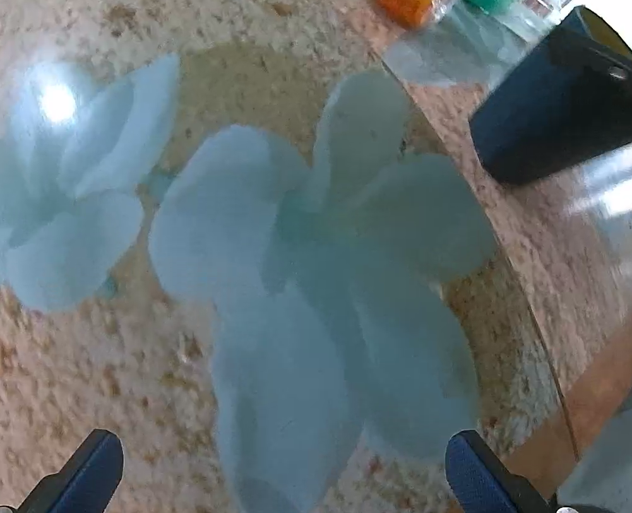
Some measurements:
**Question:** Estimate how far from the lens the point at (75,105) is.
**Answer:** Looks like 16.8 centimetres.

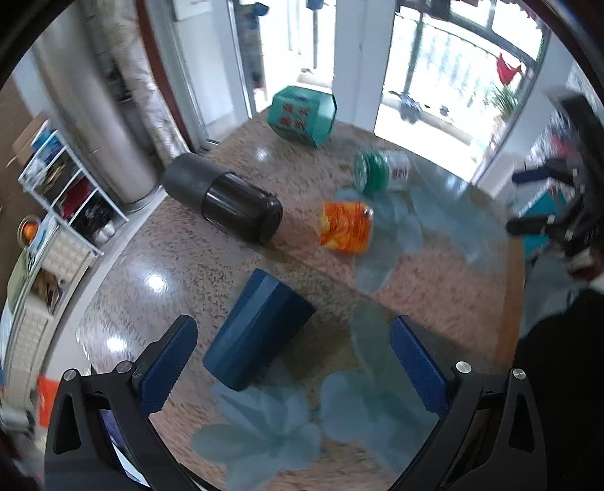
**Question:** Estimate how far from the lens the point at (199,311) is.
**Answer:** Looks like 27.4 centimetres.

